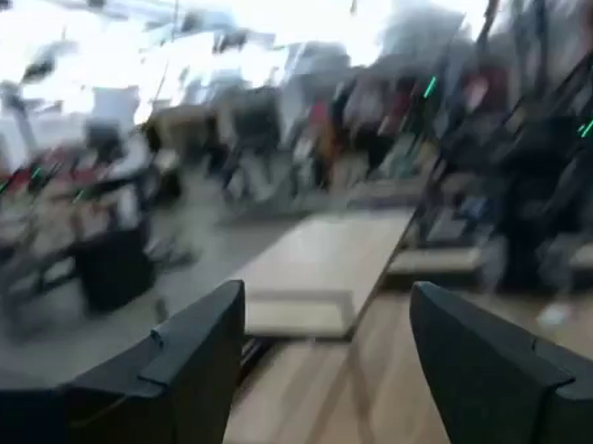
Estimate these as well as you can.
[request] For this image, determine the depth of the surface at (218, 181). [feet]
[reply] It's about 15.6 feet away.
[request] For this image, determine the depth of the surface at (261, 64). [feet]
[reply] It's about 14.6 feet away.
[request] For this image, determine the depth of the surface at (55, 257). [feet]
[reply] It's about 11.2 feet away.
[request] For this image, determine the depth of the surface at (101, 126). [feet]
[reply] It's about 13.3 feet away.
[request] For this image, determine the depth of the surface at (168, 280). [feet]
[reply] It's about 12.3 feet away.
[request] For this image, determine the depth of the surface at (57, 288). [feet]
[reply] It's about 12.5 feet away.
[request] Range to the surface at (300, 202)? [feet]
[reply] 16.1 feet from the camera.
